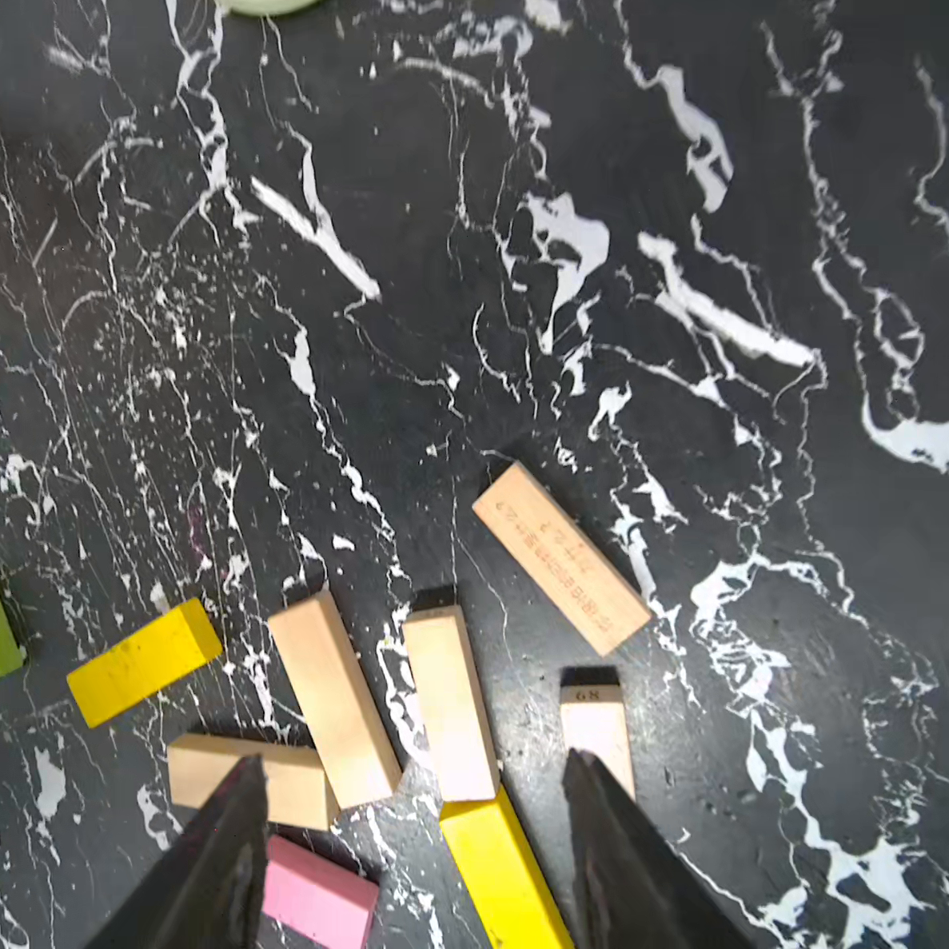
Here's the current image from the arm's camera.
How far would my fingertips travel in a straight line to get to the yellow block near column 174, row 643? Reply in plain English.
The Euclidean distance from the gripper fingertips to the yellow block near column 174, row 643 is 21.5 cm.
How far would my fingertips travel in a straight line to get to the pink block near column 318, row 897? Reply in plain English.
The Euclidean distance from the gripper fingertips to the pink block near column 318, row 897 is 21.8 cm.
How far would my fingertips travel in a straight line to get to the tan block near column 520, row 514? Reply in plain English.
The Euclidean distance from the gripper fingertips to the tan block near column 520, row 514 is 12.9 cm.
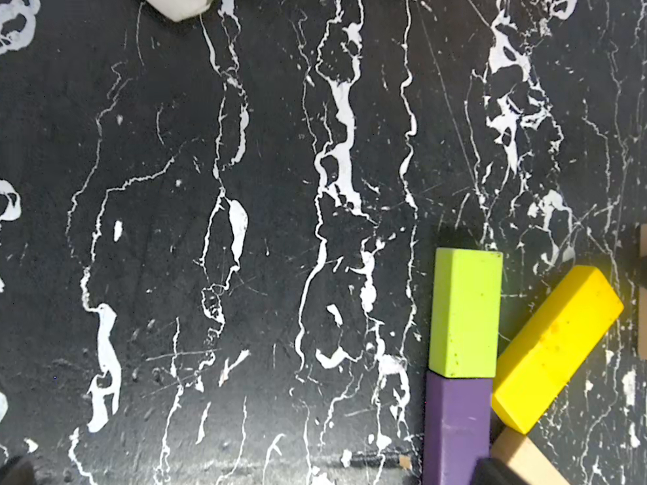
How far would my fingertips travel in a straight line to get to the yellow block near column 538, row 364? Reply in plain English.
The Euclidean distance from the gripper fingertips to the yellow block near column 538, row 364 is 20.0 cm.
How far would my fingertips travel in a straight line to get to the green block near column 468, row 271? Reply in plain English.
The Euclidean distance from the gripper fingertips to the green block near column 468, row 271 is 16.7 cm.
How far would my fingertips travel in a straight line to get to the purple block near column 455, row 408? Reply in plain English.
The Euclidean distance from the gripper fingertips to the purple block near column 455, row 408 is 16.1 cm.
